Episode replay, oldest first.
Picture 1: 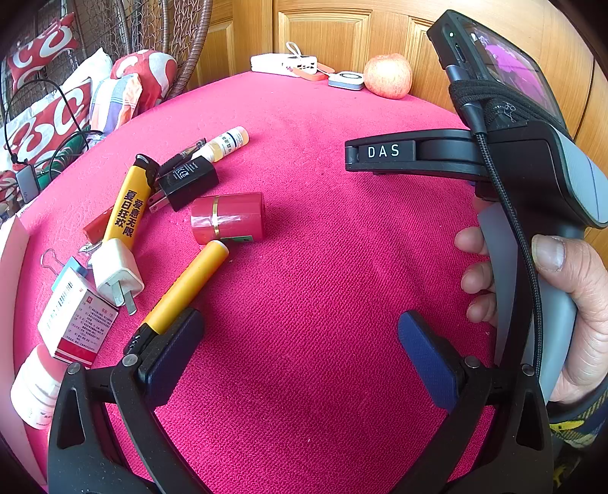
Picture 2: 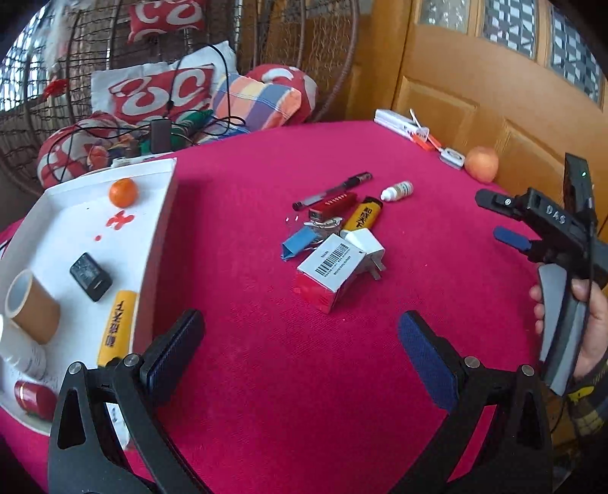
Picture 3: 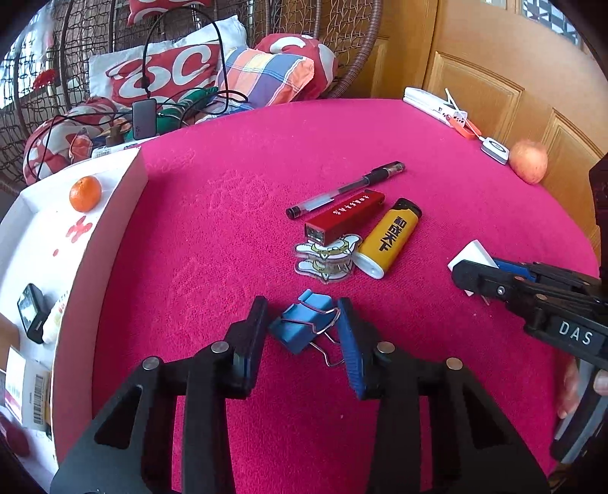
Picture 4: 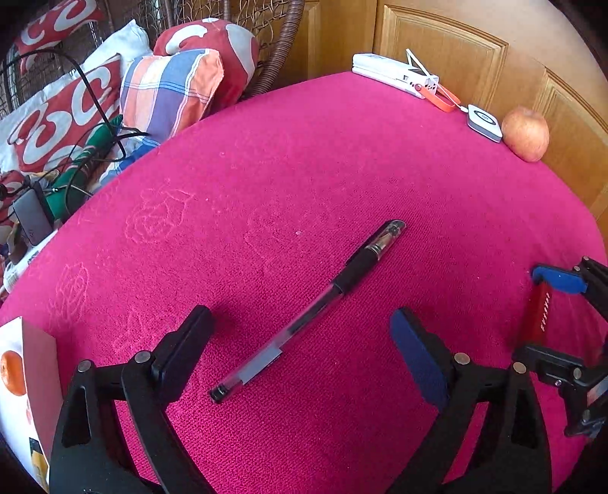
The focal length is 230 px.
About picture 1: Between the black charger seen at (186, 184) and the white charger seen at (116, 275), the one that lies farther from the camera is the black charger.
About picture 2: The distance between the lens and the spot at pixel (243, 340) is 15.1 centimetres.
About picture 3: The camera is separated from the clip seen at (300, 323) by 11.4 centimetres.
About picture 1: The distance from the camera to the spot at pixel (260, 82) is 35.6 centimetres.
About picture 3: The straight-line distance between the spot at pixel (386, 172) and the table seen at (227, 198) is 14.8 centimetres.
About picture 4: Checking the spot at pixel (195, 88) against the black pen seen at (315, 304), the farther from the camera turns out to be the spot at pixel (195, 88).
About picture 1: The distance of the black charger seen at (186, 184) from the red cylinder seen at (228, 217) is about 5.5 centimetres.
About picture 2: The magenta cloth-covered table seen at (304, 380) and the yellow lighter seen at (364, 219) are 16.8 centimetres apart.
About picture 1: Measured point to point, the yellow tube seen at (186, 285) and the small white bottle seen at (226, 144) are 13.6 centimetres apart.
